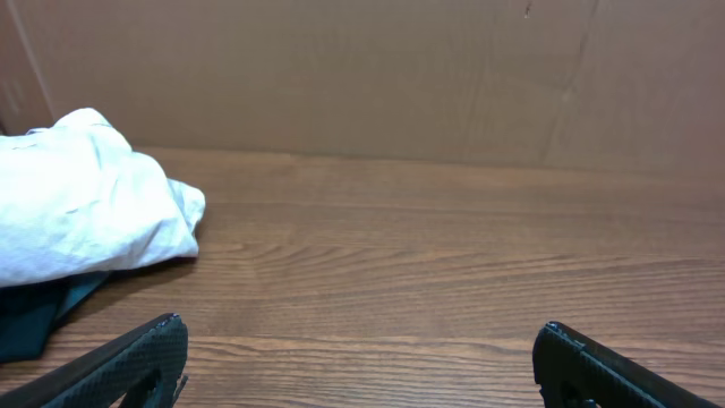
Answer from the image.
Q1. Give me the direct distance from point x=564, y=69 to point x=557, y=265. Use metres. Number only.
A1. 0.330

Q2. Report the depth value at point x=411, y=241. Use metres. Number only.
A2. 0.420

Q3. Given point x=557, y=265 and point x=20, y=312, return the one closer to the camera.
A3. point x=20, y=312

